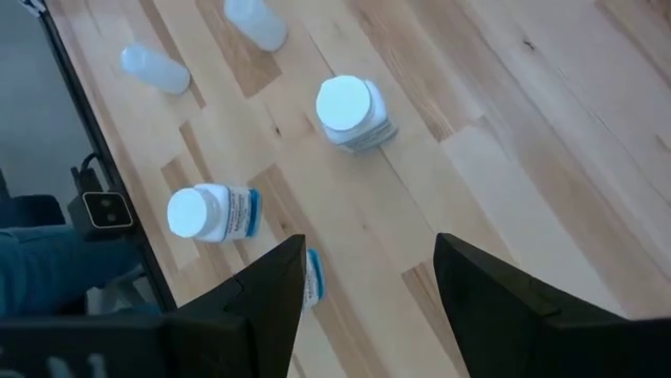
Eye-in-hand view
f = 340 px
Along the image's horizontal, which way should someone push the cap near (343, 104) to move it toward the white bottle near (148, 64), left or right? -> Left.
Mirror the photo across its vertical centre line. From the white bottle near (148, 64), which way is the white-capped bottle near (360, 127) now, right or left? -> Left.
